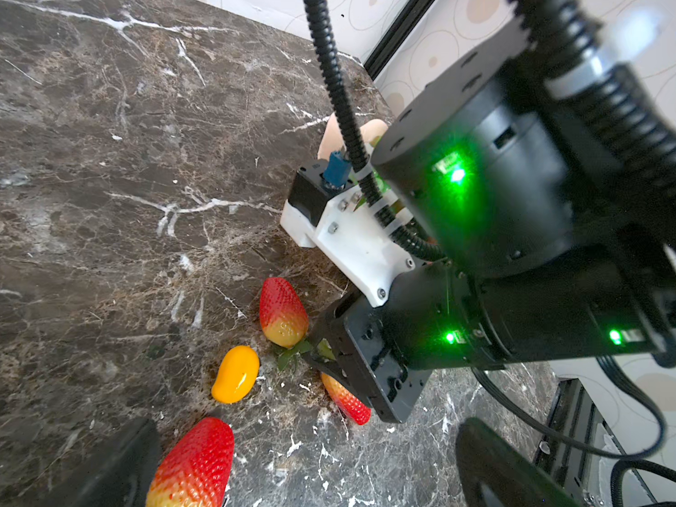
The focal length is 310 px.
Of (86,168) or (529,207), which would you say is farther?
(86,168)

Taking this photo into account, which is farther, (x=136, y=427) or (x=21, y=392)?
(x=21, y=392)

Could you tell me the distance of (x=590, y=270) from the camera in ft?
0.39

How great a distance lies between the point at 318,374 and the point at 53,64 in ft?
1.12

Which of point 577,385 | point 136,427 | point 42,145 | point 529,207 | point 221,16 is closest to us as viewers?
point 136,427

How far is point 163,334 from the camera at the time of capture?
20.4 centimetres

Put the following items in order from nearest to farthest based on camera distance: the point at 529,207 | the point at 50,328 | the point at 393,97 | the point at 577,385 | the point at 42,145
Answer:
1. the point at 529,207
2. the point at 50,328
3. the point at 42,145
4. the point at 577,385
5. the point at 393,97

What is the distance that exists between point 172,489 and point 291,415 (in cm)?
10.1

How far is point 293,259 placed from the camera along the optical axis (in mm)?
311

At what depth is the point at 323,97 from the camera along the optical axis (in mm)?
511

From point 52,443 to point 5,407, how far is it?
0.03 meters

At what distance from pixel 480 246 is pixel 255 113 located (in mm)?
349

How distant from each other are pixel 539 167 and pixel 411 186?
0.119 ft

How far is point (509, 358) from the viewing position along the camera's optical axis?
0.15 metres

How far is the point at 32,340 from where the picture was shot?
0.16 metres

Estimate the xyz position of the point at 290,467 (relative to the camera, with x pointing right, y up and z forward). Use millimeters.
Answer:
(-36, -146, 219)

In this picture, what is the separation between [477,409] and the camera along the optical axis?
1.256ft

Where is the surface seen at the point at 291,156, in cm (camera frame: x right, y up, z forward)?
(-6.2, 11.4, 38.6)

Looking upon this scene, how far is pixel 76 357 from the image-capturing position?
168mm

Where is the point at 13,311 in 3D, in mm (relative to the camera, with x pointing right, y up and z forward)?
(-190, -32, 159)

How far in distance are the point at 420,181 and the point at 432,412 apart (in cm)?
30.0

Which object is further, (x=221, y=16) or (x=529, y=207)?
(x=221, y=16)

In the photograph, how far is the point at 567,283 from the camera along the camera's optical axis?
0.12 metres
